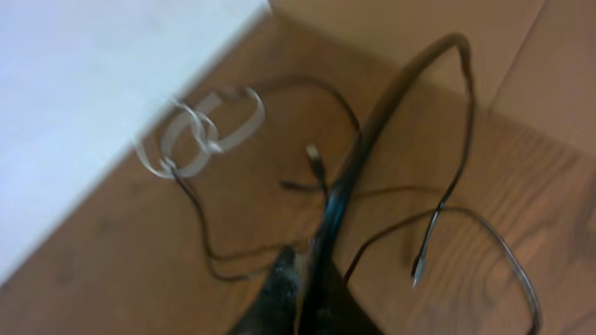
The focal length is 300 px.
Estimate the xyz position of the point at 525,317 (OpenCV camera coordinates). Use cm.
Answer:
(22.0, 14.5, 28.6)

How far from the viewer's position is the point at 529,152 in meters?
0.343

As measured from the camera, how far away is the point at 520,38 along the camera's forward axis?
0.919 feet

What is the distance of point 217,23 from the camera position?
1.673 ft

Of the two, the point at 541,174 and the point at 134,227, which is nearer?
the point at 541,174

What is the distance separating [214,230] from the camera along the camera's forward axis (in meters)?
0.418

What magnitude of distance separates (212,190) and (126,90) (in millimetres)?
207

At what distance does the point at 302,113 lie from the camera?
0.454 meters

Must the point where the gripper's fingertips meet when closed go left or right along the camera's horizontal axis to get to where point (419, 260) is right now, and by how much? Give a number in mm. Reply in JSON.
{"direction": "right", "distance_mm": 137}

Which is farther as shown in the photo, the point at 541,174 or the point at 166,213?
the point at 166,213

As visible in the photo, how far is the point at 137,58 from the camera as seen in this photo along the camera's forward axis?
45.0 cm

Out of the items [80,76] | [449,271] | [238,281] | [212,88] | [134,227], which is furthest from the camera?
[212,88]

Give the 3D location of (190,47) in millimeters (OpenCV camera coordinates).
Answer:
(-174, -197, 500)

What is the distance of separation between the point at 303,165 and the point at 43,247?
17.89 inches

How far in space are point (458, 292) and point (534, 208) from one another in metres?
0.121

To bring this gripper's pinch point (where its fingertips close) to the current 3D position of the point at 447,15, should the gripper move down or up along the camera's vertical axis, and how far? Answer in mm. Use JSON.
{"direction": "up", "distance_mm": 193}

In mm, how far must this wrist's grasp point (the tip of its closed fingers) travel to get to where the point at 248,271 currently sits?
309

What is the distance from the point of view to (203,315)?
1.230ft

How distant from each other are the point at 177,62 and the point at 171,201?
22.8cm

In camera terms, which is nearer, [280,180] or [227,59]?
[280,180]

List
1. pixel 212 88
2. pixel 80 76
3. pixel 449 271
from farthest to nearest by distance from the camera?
1. pixel 212 88
2. pixel 80 76
3. pixel 449 271

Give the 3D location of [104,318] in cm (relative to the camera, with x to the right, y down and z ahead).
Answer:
(-26.2, 21.0, 41.2)

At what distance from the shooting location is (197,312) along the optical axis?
0.379 meters

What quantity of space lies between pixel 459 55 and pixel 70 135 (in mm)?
535

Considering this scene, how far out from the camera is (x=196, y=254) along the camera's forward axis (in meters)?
0.411

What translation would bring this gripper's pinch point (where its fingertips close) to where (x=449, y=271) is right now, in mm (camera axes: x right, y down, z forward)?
(164, 77, 225)

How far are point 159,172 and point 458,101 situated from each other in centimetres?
45.1
